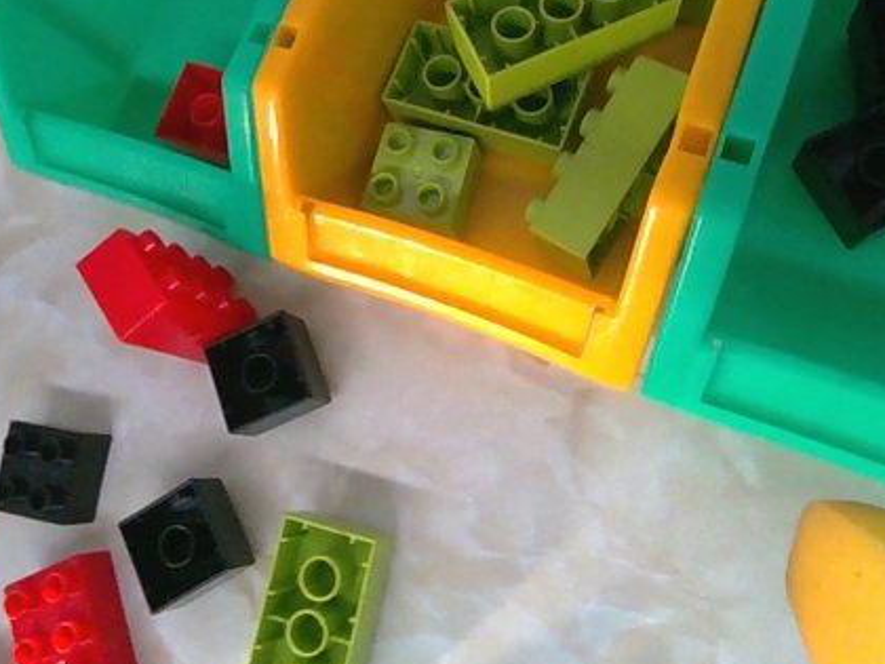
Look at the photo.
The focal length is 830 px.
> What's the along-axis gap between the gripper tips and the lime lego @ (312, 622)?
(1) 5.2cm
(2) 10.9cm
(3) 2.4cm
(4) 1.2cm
2
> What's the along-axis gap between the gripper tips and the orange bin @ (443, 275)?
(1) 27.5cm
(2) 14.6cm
2
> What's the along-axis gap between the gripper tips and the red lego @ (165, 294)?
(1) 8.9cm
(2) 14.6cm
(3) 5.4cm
2
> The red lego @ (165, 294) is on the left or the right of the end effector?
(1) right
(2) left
2
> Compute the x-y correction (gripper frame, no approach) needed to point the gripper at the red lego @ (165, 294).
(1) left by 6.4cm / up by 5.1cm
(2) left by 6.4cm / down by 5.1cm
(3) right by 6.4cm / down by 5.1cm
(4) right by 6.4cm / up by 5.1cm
2
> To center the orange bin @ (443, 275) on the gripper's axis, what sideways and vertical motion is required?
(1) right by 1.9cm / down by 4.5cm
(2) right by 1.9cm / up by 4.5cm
1
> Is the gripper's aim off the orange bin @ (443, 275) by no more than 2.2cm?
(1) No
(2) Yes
1
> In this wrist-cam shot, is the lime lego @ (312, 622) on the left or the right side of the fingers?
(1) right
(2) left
2
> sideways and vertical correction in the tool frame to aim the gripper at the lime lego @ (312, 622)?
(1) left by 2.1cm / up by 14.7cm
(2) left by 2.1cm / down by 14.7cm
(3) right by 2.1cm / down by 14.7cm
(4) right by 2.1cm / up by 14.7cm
2
